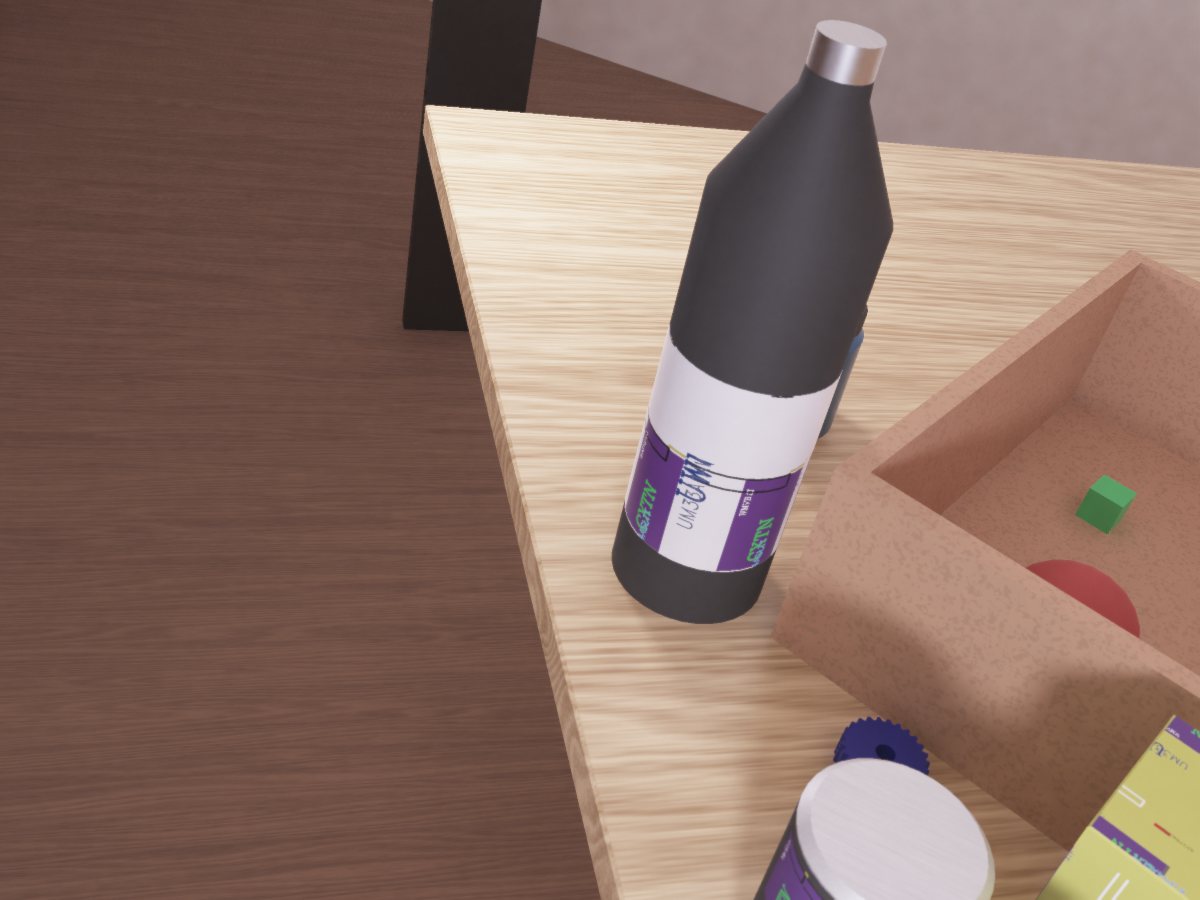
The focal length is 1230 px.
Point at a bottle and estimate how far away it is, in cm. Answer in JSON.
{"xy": [758, 339], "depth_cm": 55.7}
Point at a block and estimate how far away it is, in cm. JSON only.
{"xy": [1105, 504], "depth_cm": 78.8}
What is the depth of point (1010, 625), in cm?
56.6
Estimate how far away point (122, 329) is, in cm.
235.9
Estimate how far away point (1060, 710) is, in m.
0.566
